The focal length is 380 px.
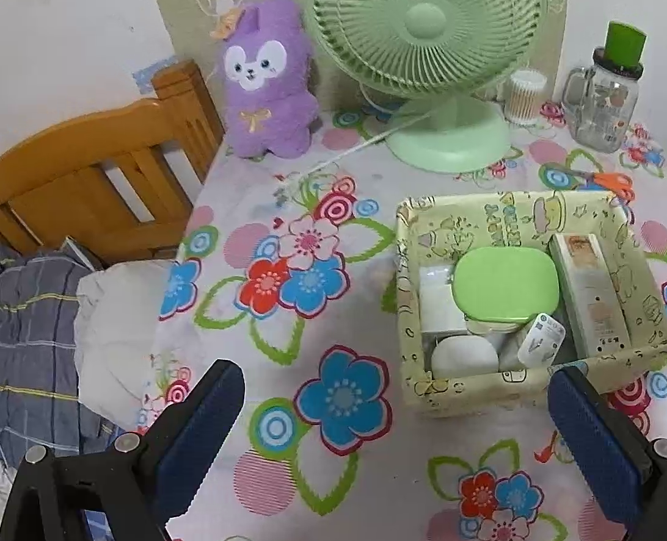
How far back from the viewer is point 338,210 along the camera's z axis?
0.431m

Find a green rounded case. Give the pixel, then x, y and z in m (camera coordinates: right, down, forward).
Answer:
(506, 282), at (0.142, 0.010, 0.287)

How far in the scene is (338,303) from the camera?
1.186ft

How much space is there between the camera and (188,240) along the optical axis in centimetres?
45.6

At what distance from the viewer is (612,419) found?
0.066 meters

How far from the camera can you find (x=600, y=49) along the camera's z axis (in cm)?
32.6

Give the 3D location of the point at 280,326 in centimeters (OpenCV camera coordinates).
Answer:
(-5.3, 5.4, 36.1)

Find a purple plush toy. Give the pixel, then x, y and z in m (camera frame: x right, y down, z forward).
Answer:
[267, 80], at (-0.090, -0.236, 0.427)

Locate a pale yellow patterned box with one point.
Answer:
(620, 365)

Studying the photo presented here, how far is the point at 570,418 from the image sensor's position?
0.083m

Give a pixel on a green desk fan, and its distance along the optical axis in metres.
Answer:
(426, 32), 0.255 metres

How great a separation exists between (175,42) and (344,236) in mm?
406

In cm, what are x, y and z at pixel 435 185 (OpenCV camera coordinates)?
(12.0, -10.1, 42.5)

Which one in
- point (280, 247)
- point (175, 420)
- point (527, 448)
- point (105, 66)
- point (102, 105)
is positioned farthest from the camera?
point (102, 105)

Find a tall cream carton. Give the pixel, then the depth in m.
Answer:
[593,295], 0.248 m

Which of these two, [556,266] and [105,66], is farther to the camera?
[105,66]

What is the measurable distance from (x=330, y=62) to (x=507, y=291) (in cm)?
41.3

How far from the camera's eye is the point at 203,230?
0.458 metres

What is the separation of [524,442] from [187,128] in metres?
0.609

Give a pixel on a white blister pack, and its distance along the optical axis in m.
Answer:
(541, 338), 0.238 m

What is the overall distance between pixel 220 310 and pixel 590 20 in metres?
0.642

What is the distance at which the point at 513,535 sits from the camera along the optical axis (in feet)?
0.689

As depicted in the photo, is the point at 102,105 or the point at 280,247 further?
the point at 102,105
